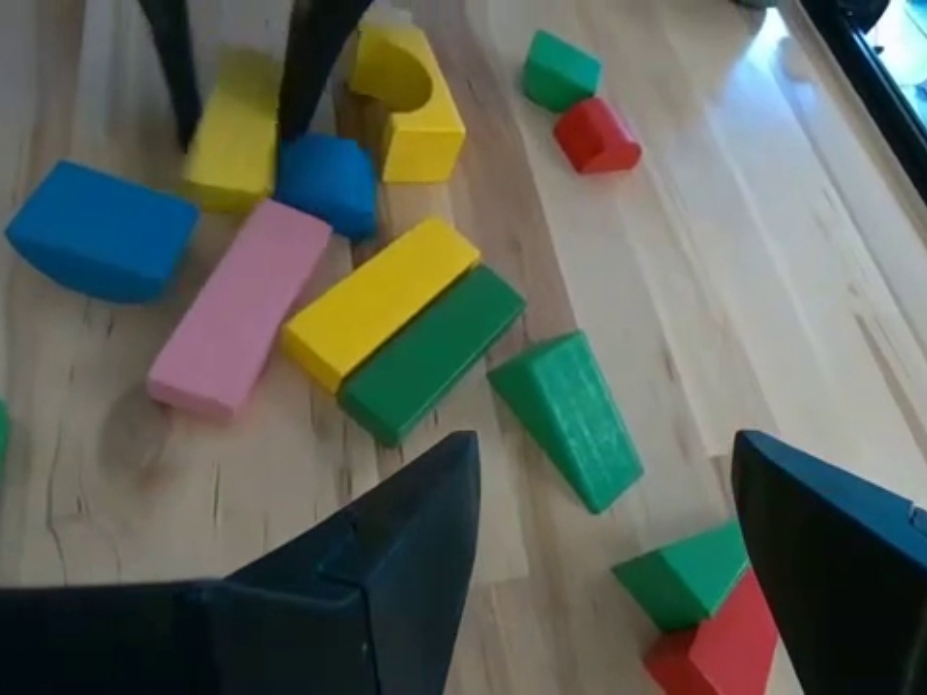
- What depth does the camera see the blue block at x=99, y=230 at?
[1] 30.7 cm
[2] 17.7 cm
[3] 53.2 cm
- [2] 17.7 cm
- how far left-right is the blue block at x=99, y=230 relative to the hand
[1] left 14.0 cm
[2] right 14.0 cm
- [1] left 14.0 cm
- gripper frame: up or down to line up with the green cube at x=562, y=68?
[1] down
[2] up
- [2] up
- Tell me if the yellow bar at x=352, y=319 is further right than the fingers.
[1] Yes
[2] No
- [2] No
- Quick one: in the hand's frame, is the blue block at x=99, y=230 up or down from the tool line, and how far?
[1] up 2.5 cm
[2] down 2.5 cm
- [1] up 2.5 cm
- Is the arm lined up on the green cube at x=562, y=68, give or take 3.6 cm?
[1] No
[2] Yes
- [1] No
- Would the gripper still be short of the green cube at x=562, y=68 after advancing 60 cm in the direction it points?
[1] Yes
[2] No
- [2] No
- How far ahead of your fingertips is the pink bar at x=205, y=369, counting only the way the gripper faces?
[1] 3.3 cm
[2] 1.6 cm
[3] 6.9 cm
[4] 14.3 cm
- [3] 6.9 cm
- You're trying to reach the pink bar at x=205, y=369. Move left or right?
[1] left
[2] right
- [1] left
